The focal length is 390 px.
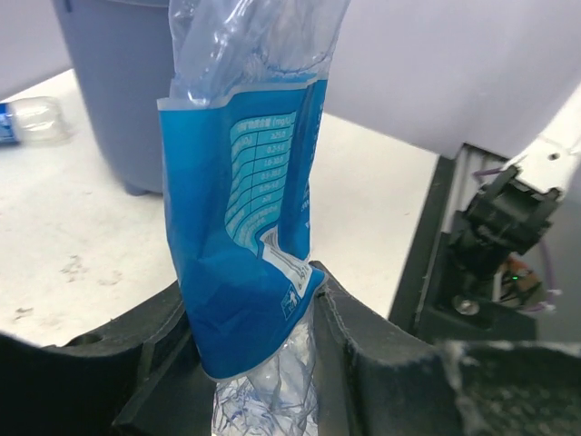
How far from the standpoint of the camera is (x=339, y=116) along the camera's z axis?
0.82m

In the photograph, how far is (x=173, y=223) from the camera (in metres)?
0.07

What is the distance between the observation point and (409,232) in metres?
0.58

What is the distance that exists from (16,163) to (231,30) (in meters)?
0.61

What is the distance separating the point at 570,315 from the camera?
514 mm

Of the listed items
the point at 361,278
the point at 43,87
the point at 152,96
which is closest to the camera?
the point at 152,96

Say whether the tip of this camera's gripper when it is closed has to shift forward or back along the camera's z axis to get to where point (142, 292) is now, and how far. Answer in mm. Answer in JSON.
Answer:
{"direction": "forward", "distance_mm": 287}

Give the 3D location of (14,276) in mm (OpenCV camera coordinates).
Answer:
(-308, 65, 424)

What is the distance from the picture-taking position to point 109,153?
49.2cm

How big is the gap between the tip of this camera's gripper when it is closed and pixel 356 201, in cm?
47.1

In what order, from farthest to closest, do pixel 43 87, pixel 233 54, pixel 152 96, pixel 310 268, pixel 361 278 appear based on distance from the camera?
pixel 43 87, pixel 361 278, pixel 152 96, pixel 310 268, pixel 233 54

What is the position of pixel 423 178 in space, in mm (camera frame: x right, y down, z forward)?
(225, -67, 674)

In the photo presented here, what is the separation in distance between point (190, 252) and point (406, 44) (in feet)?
2.36

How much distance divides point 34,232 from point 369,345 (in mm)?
515

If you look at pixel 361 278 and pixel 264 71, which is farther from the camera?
pixel 361 278

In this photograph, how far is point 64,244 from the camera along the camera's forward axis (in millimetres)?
464

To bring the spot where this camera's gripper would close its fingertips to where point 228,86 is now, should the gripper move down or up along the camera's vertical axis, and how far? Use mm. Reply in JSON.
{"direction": "up", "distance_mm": 44}

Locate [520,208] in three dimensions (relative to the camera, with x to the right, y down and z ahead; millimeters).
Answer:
(248, -10, 430)

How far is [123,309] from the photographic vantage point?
41.9cm

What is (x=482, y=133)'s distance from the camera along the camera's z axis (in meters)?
0.73

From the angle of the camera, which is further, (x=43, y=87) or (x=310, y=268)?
(x=43, y=87)

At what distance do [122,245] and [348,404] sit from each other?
47.3 centimetres

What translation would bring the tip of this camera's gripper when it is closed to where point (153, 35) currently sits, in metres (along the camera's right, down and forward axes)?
(-0.117, -0.187, 0.211)

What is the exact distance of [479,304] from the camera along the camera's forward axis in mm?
497

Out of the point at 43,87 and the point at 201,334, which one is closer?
the point at 201,334

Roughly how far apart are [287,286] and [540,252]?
2.038ft

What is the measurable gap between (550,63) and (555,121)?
0.28 meters
